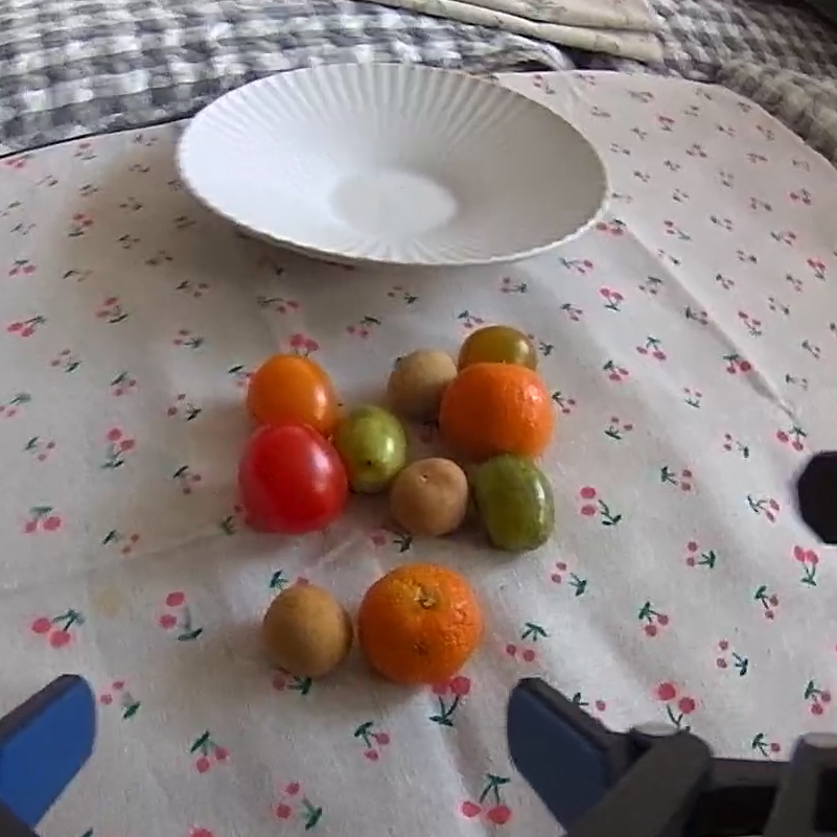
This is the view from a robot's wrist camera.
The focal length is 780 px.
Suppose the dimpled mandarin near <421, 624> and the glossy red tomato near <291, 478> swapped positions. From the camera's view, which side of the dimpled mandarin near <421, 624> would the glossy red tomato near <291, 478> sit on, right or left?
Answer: right
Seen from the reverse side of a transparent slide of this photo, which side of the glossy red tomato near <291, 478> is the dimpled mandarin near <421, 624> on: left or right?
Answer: left
